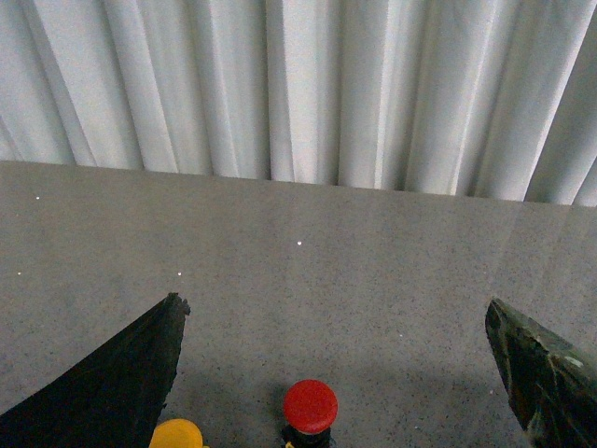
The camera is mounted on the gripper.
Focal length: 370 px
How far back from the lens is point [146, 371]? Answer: Around 8.0 cm
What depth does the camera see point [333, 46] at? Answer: Around 59.7 cm
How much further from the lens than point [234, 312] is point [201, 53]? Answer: Around 17.2 cm
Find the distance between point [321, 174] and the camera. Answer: Around 72.1 cm
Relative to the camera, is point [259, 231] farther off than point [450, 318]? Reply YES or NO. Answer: YES
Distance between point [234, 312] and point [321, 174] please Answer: Around 37.1 cm
